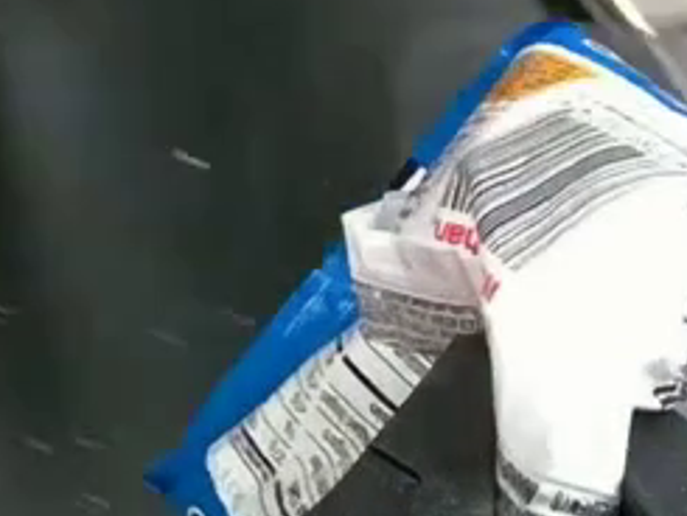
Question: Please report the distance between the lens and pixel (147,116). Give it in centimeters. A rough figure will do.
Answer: Around 44 cm.

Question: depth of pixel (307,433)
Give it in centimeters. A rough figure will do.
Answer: Depth: 13 cm.

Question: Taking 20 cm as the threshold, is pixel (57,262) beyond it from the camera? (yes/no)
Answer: Yes

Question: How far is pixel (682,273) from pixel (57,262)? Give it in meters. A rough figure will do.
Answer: 0.34 m or so.

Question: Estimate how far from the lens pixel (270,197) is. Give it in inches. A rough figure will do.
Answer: The depth is 16 in.

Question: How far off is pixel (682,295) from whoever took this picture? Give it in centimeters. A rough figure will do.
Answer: 9 cm or so.

